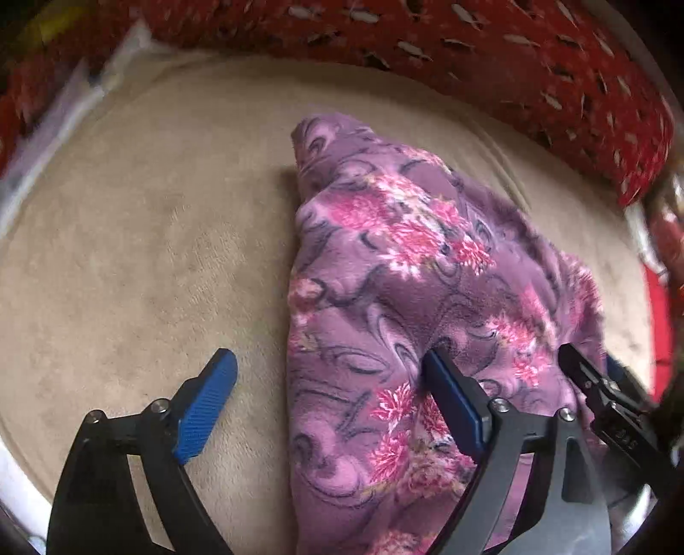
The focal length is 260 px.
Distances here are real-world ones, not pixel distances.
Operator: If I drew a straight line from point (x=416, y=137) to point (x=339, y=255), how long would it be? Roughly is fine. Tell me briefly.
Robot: ~193 millimeters
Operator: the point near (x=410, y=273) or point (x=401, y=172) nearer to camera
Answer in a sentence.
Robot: It looks like the point near (x=410, y=273) is nearer.
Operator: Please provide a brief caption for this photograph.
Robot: Robotic gripper over purple floral cloth
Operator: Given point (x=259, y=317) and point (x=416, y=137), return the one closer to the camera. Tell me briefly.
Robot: Should be point (x=259, y=317).
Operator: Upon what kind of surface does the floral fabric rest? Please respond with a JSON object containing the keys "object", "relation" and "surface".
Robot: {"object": "floral fabric", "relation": "on", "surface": "beige surface"}
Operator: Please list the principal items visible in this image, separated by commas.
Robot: Purple floral cloth, beige surface, red patterned fabric, gripper jaws
